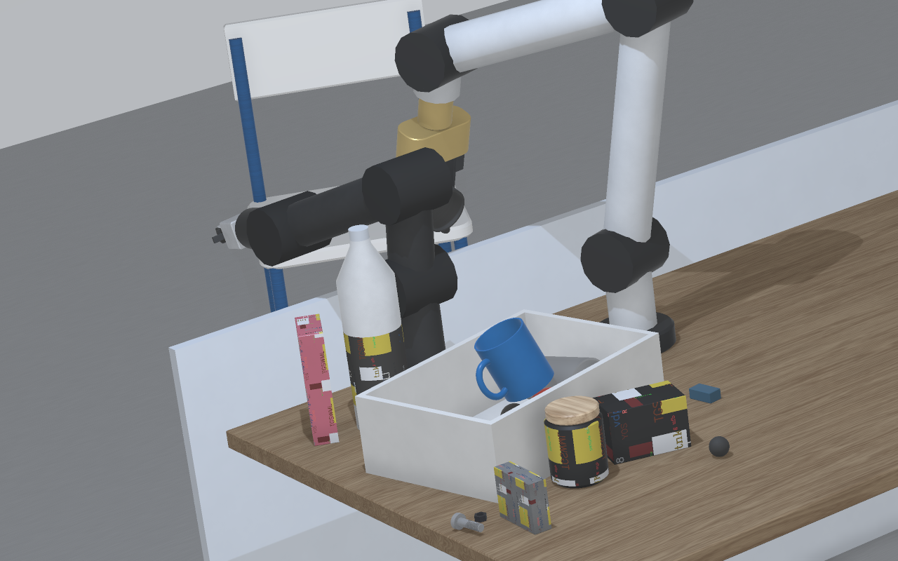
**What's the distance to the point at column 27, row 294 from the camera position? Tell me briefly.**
The point at column 27, row 294 sits about 7.68 meters away.

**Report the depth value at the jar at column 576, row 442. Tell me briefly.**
4.30 meters.

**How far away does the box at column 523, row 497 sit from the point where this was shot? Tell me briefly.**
It's about 4.20 meters away.

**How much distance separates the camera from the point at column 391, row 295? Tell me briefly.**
4.57 meters from the camera.

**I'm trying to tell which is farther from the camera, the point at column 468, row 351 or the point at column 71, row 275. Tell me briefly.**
The point at column 71, row 275, I'd say.

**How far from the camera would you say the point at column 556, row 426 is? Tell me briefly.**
4.31 meters.

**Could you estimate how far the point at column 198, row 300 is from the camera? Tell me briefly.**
Its depth is about 7.48 meters.

